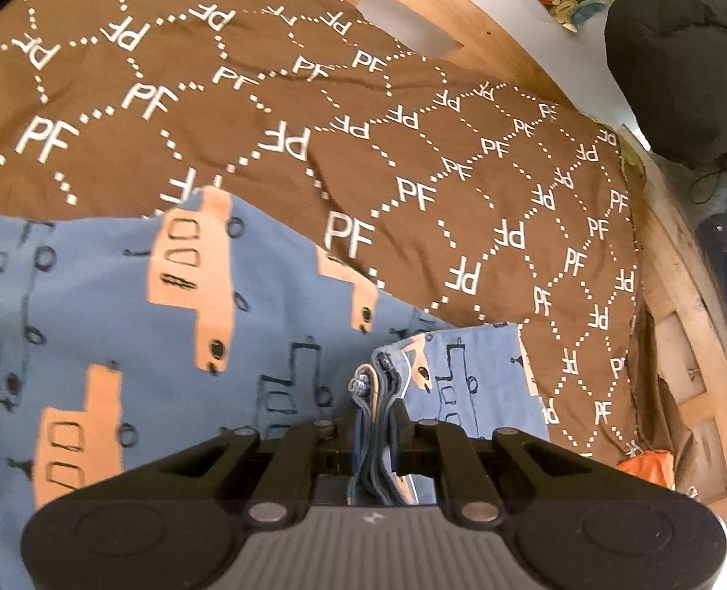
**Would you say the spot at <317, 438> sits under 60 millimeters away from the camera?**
No.

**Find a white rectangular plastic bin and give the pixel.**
This photo doesn't show any white rectangular plastic bin.

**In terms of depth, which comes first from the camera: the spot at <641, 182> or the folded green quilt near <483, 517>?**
I can't see the folded green quilt here.

